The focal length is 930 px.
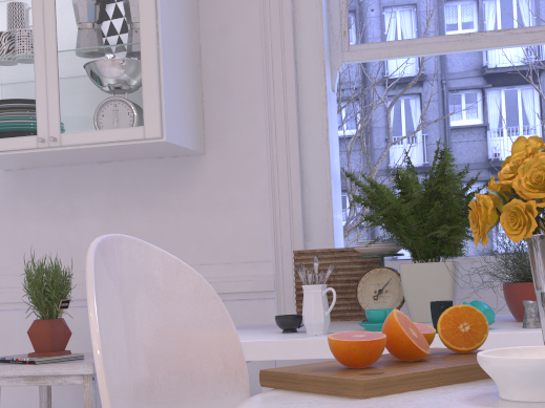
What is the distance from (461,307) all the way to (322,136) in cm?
204

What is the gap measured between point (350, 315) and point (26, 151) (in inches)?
48.5

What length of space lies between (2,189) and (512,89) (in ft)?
13.0

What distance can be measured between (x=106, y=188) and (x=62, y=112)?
1.49 feet

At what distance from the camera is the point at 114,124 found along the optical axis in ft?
10.3

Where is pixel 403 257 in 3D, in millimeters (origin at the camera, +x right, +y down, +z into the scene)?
(933, 381, 6571)

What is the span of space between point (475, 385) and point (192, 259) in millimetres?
2330

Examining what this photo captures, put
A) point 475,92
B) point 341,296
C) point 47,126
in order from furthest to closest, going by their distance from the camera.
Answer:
point 475,92 > point 47,126 > point 341,296

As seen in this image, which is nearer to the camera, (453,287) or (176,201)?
(453,287)

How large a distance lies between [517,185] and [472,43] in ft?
7.19

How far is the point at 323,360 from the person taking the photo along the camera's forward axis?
329 cm

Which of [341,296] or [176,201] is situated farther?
[176,201]

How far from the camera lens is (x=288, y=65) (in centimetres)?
339

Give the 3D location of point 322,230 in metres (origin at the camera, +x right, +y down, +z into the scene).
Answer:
(0.18, 0.10, 3.36)

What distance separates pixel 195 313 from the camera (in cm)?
124

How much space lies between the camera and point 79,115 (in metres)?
3.16

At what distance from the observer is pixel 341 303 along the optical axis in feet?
9.75

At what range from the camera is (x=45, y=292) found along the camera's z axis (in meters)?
3.02

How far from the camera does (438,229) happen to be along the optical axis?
261cm

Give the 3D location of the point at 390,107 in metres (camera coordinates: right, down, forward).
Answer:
(0.63, -0.52, 5.02)

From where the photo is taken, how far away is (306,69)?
3410 mm

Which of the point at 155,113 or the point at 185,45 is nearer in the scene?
the point at 155,113

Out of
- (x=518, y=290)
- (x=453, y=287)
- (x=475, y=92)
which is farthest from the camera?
(x=475, y=92)
